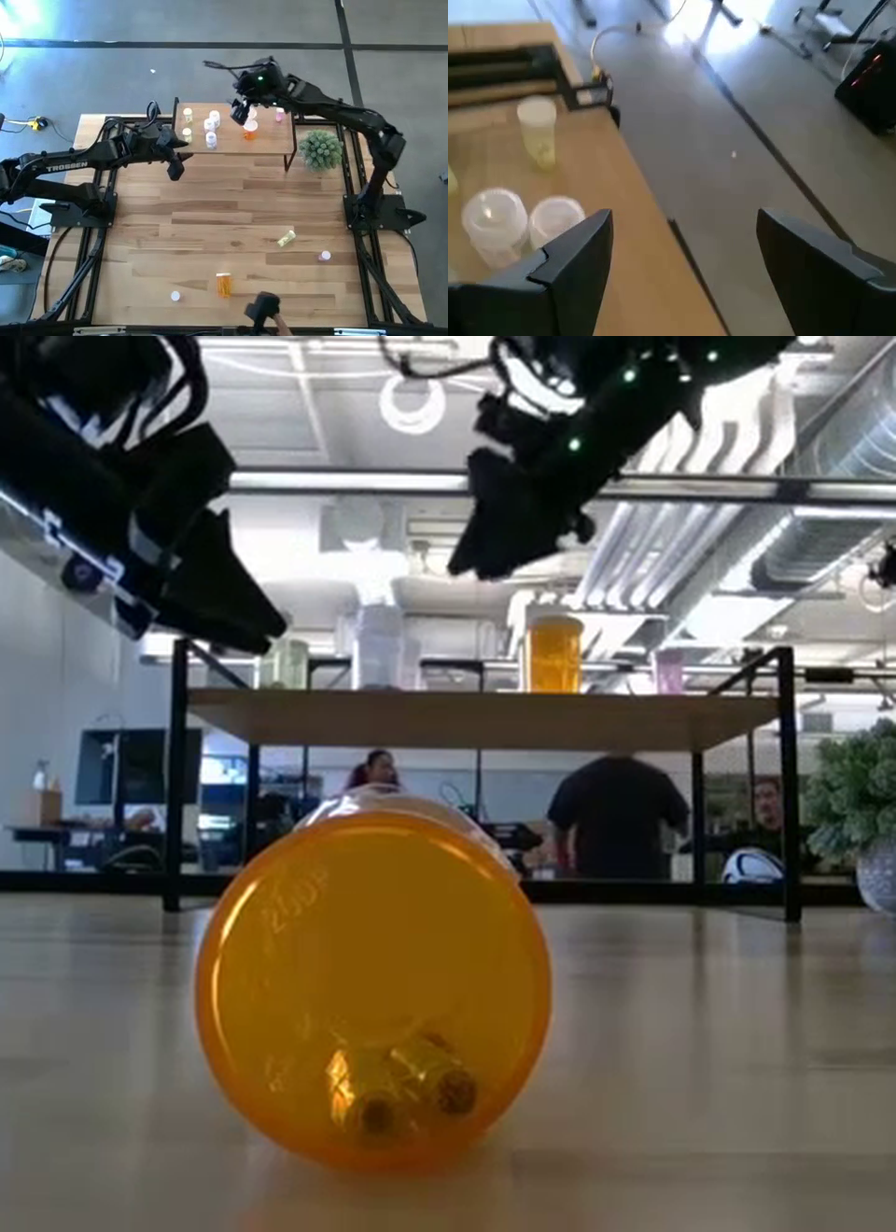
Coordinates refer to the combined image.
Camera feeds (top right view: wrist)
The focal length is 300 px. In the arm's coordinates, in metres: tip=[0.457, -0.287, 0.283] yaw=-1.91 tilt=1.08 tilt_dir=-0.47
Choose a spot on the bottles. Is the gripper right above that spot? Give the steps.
Bottles: pixel (495, 224)
Where the gripper would land: (629, 318)
Gap right in the image ≈ -0.088 m
Gap up in the image ≈ 0.026 m
Image right, in the arm's axes = (cos(yaw), sin(yaw)) = (cos(-1.91), sin(-1.91)) = (-0.333, -0.943)
Image up, in the arm's axes = (-sin(yaw), cos(yaw)) = (0.943, -0.333)
Move = gap right * image right + gap up * image up = -0.088 * (-0.333, -0.943) + 0.026 * (0.943, -0.333) = (0.054, 0.074) m
Goal = tip + move = (0.457, -0.287) + (0.054, 0.074) = (0.511, -0.213) m
Distance to move = sqrt(0.054^2 + 0.074^2) = 0.092 m
Lined up (within 0.02 m)? 0.092 >= 0.02, so no
